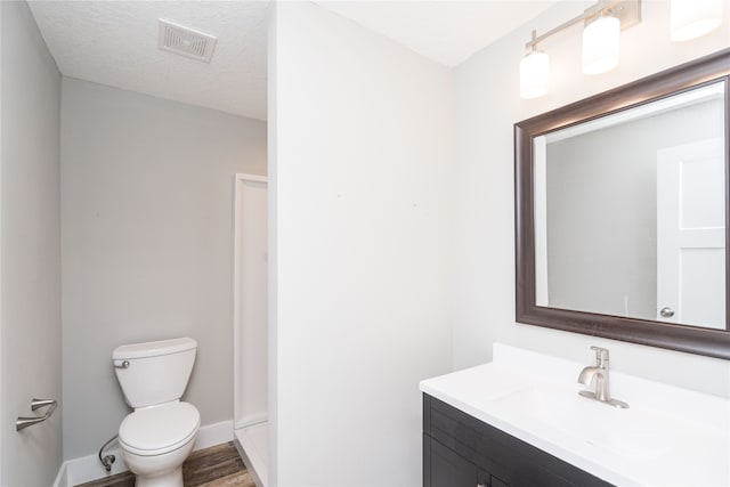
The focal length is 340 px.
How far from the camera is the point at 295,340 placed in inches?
53.7

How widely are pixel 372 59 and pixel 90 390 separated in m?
2.48

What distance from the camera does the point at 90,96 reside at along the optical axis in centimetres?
206

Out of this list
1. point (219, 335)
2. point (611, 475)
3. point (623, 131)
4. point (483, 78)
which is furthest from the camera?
point (219, 335)

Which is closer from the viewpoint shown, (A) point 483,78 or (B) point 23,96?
(B) point 23,96

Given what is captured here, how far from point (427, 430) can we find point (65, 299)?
2.14 meters

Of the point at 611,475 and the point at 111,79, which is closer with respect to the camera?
the point at 611,475

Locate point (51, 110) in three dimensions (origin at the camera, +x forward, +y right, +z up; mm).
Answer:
(1788, -1653, 704)

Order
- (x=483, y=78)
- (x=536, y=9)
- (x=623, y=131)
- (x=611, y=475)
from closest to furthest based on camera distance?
(x=611, y=475), (x=623, y=131), (x=536, y=9), (x=483, y=78)

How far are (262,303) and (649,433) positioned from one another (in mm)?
2313

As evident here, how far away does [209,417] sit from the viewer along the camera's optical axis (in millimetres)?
2406

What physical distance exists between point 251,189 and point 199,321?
1026 millimetres

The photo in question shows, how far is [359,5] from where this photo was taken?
4.75ft

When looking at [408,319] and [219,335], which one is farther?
[219,335]

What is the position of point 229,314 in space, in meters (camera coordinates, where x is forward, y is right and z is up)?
(2.49, -1.00, -0.52)

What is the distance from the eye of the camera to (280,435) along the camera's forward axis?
1.32 meters

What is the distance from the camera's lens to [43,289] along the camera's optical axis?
1.62 metres

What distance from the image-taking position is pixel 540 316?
1.45m

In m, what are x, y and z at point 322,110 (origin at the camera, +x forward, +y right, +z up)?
(1.44, -0.18, 0.57)

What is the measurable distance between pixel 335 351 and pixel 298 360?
176 millimetres

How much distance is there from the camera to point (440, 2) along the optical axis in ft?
4.69

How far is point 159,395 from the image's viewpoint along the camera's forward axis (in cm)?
206

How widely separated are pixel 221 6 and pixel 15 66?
80 cm
